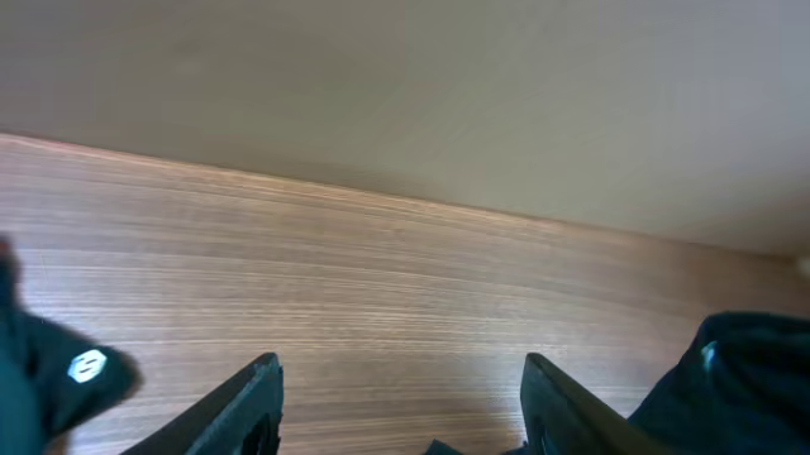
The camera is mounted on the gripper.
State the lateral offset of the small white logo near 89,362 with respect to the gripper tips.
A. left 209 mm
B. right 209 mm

A

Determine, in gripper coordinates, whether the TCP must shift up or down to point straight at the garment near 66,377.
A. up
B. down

B

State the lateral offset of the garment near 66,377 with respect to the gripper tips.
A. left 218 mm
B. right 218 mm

A

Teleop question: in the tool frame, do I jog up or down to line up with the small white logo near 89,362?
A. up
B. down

B

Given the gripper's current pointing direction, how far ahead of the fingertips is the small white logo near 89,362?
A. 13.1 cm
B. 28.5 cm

A

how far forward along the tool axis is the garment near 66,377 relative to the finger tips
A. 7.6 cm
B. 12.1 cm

B

